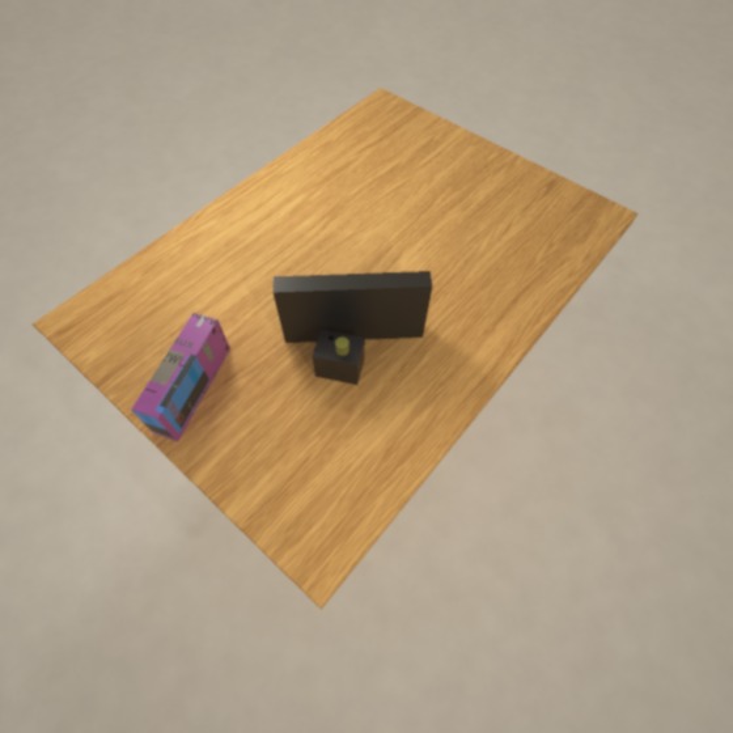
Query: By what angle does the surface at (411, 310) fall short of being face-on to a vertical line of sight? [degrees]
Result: 90
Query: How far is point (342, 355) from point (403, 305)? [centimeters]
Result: 10.7
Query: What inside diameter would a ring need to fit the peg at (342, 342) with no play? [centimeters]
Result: 1.7
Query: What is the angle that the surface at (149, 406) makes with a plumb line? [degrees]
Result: 89
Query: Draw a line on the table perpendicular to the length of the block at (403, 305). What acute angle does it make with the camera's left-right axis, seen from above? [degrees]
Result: 86
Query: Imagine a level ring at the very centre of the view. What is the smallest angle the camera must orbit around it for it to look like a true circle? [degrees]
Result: 30
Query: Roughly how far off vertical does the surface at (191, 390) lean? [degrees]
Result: 0
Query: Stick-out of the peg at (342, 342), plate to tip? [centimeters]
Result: 1.8
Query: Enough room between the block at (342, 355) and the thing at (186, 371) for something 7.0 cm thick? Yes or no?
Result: Yes.
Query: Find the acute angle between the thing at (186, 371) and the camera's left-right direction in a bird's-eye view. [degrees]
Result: 71
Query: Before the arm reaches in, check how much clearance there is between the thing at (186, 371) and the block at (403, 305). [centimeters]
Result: 7.9
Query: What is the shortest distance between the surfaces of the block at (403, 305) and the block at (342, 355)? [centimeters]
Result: 1.6
